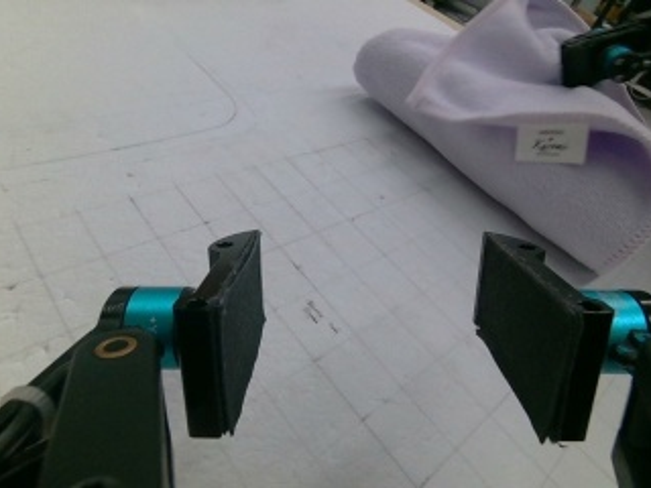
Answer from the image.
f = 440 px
Hey, how wide's the small white care label @ (550, 143)? Use centimetres.
=> 1.7 cm
